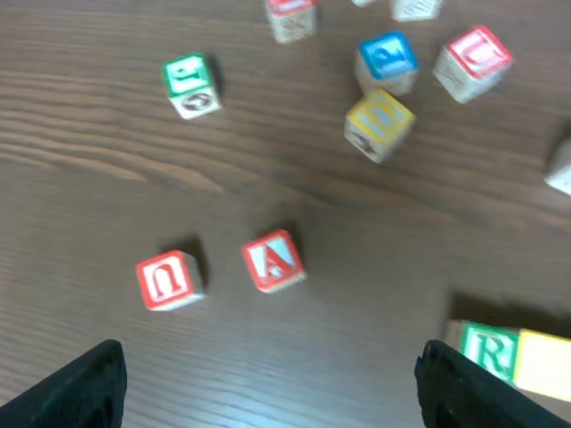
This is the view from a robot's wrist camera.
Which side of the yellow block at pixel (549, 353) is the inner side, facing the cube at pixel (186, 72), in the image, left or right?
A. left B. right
A
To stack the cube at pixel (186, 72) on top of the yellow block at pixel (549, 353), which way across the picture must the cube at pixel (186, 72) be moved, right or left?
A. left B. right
B
